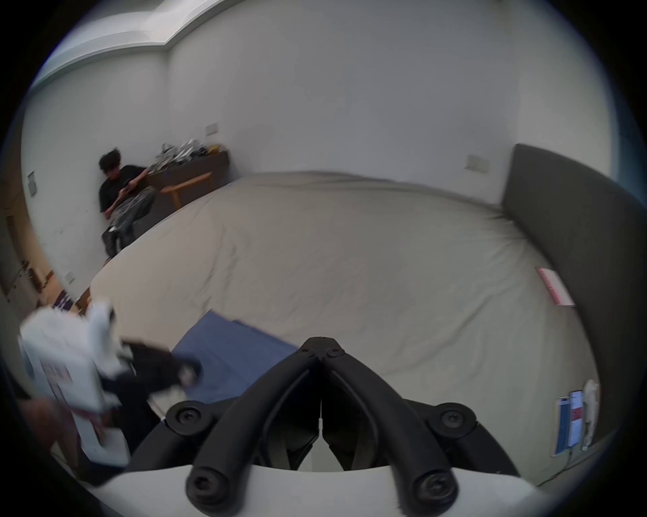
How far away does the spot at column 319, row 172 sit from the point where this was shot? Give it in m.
Around 1.306 meters
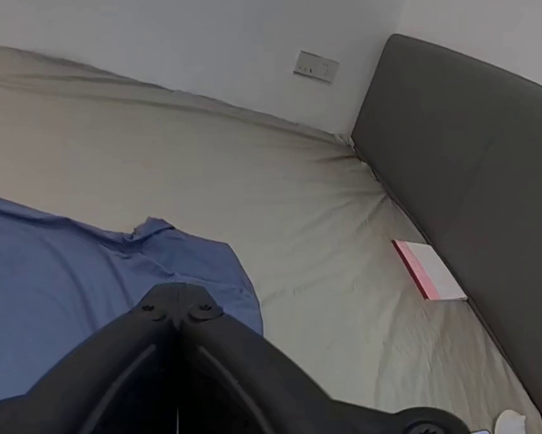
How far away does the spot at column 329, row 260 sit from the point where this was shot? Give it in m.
Around 0.780 meters
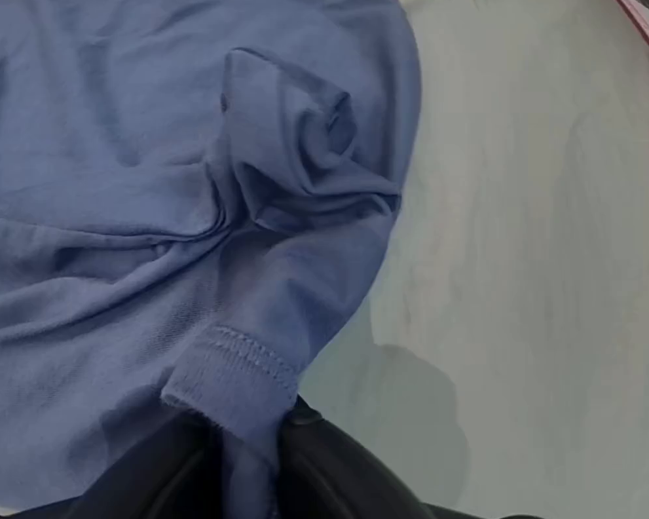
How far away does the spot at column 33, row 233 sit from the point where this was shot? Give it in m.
Around 0.117 meters
